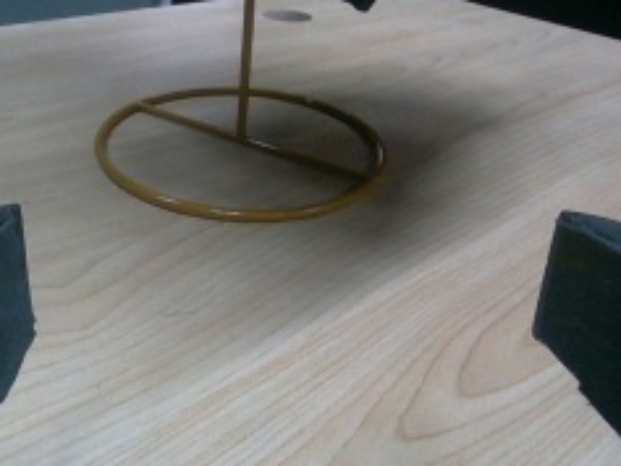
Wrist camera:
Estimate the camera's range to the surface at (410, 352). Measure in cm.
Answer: About 20.2 centimeters.
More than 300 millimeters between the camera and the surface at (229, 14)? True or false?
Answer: True.
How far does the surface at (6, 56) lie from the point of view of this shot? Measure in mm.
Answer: About 404 millimeters.
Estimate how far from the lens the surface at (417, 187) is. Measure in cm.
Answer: About 30.3 centimeters.
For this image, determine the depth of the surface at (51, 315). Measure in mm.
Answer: About 191 millimeters.
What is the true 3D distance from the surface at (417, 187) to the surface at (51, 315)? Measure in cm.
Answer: About 19.1 centimeters.
